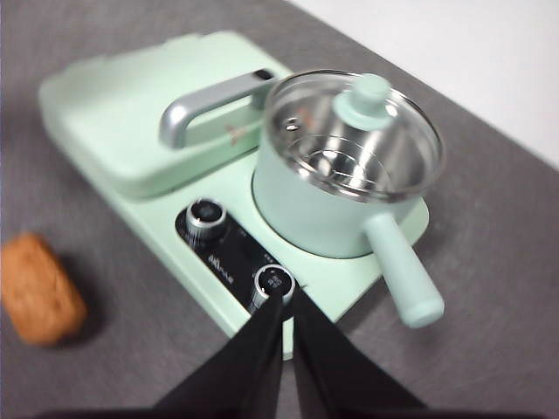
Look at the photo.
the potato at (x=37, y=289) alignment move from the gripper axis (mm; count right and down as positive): [-185, 91]
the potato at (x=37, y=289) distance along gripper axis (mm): 149
